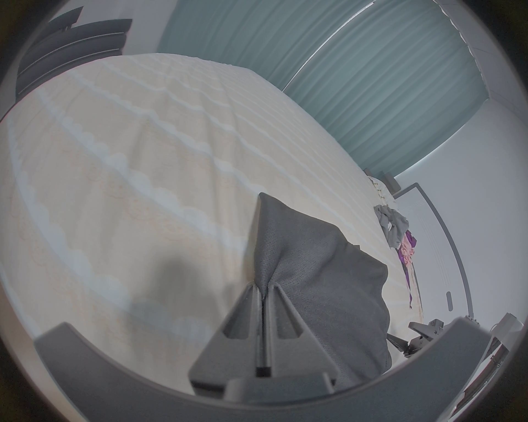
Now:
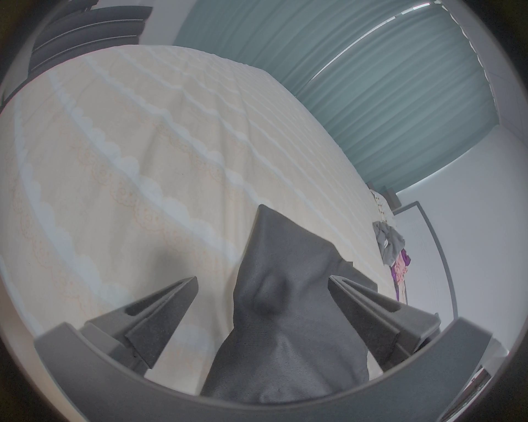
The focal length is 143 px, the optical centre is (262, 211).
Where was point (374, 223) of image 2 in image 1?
[375, 207]
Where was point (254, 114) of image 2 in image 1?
[240, 108]
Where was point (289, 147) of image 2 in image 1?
[279, 136]
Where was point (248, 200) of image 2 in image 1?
[240, 186]
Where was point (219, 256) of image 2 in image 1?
[213, 242]
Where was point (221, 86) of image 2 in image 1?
[205, 85]
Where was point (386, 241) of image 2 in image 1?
[389, 223]
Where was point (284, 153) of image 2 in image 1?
[274, 142]
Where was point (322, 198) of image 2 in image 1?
[318, 183]
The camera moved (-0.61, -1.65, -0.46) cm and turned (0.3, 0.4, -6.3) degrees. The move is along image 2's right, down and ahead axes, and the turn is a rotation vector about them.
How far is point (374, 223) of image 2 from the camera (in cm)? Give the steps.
In image 1: (375, 207)
Lens distortion: too large to triangulate
Depth by eye ≈ 61.5 cm
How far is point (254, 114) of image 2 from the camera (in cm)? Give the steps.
In image 1: (240, 108)
Lens distortion: too large to triangulate
Depth by eye ≈ 27.4 cm
